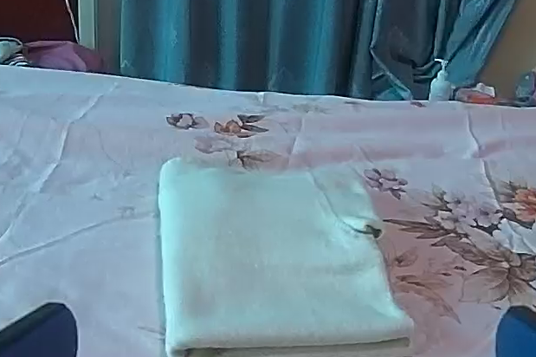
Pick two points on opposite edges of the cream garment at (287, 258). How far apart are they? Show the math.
Physical span ≈ 17.9 cm
Edges: (160, 265), (382, 254)
Apparent span = sqrt((382 - 160)^2 + (265 - 254)^2) = 222 px
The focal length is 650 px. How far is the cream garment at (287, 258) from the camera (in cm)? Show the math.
Depth = focal length * physical span / apparent span = 650 * 17.9 / 222 = 52.4 cm
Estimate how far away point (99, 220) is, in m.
0.589
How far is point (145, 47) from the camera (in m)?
1.935
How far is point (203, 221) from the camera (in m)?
0.548
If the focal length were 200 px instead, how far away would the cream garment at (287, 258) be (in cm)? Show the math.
Depth = focal length * physical span / apparent span = 200 * 17.9 / 222 = 16.1 cm
